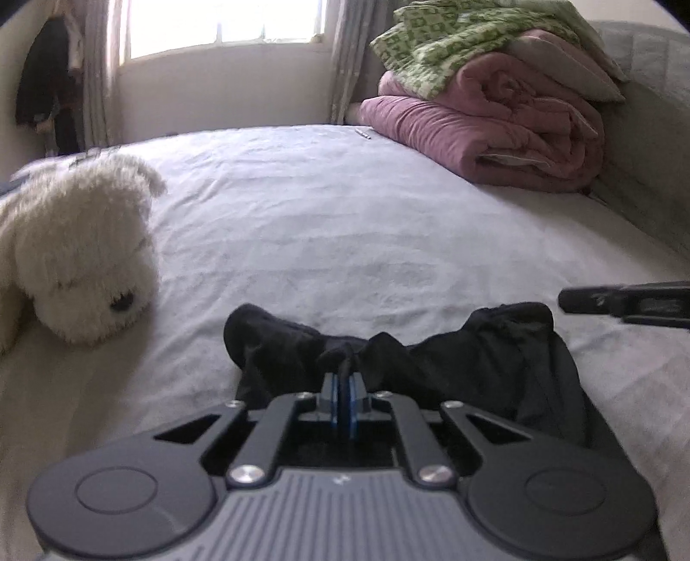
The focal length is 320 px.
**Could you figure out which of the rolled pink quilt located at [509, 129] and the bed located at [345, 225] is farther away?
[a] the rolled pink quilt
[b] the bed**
a

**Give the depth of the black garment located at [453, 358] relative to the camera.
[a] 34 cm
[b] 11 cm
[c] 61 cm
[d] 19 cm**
d

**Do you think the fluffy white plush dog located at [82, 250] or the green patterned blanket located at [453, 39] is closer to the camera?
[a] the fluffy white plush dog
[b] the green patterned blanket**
a

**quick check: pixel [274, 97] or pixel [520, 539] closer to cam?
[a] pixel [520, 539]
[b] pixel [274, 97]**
a

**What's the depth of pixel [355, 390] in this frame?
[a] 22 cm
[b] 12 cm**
b

